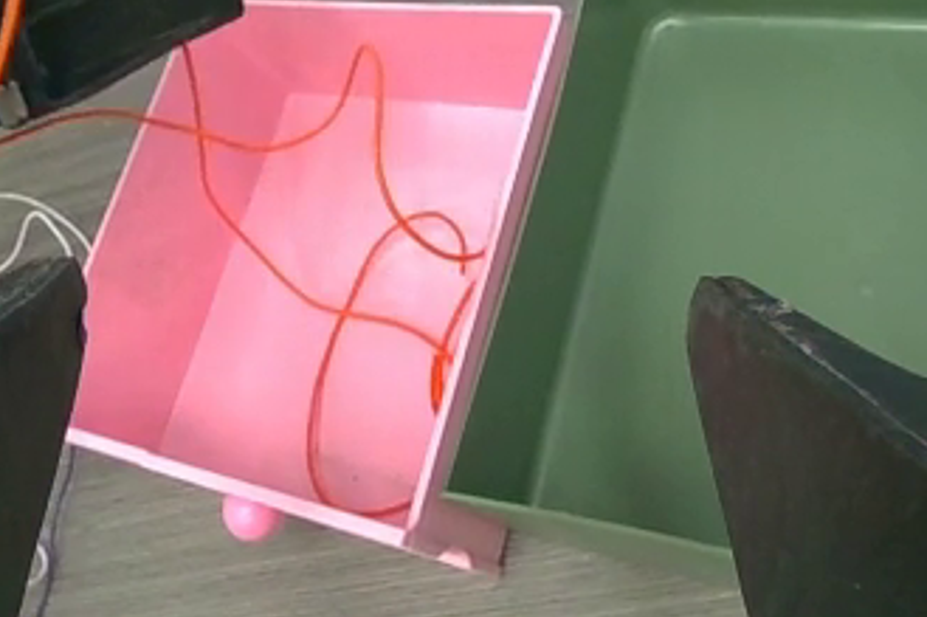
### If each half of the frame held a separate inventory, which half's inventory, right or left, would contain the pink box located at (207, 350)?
left

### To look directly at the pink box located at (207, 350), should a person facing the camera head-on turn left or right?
right

